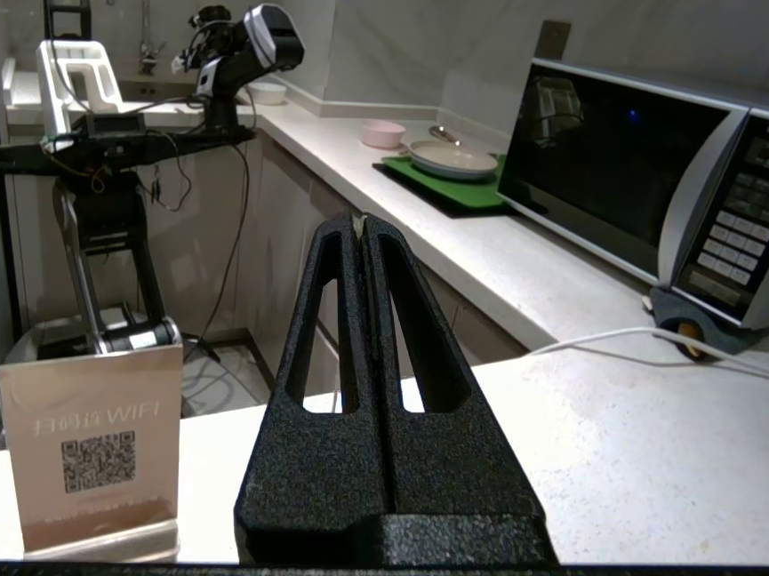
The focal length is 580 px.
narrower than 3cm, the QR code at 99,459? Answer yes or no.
No.
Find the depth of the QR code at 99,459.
363mm.
